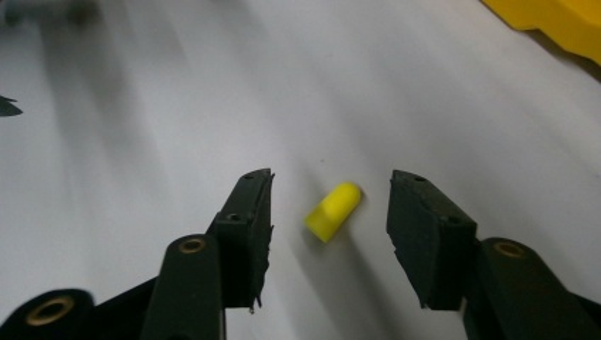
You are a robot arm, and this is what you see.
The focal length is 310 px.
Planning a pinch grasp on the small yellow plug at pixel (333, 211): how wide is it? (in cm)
About 1.3 centimeters

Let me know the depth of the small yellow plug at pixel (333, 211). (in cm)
About 12.1 centimeters

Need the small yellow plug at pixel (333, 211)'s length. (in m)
About 0.026 meters

